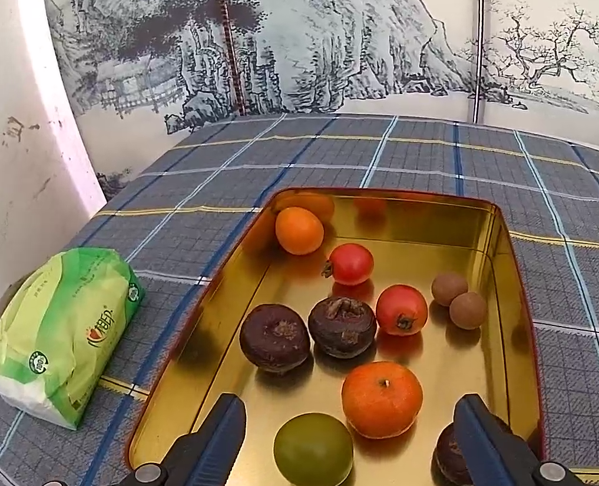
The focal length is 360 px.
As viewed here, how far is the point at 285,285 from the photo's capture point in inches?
10.65

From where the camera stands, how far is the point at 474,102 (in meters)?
0.649

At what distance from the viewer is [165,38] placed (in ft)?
2.208

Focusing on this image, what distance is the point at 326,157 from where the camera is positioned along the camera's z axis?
466 mm

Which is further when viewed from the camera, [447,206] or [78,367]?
[447,206]

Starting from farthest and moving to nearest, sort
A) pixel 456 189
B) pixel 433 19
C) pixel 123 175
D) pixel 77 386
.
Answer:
pixel 123 175, pixel 433 19, pixel 456 189, pixel 77 386

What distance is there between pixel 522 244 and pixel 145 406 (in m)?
0.307

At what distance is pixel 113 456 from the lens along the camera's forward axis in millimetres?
173

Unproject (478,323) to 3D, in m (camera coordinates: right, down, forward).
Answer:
(0.110, 0.048, 0.200)

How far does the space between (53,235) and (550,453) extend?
3.715 feet

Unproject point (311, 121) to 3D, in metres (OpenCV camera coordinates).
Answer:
(0.016, -0.216, 0.618)

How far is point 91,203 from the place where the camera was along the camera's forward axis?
99.6 centimetres

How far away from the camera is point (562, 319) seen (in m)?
0.204

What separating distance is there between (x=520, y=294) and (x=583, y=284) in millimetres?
123

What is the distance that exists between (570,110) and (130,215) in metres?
0.814

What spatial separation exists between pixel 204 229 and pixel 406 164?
0.813 feet

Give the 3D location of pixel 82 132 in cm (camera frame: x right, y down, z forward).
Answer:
(-60.5, -32.8, 84.8)

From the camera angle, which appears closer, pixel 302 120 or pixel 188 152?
pixel 188 152

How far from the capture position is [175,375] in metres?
0.170

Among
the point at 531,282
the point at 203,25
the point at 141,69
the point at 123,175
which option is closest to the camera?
the point at 531,282

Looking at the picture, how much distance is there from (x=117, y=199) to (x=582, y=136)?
873 millimetres

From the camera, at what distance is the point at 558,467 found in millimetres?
55

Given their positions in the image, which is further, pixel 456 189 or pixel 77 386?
pixel 456 189
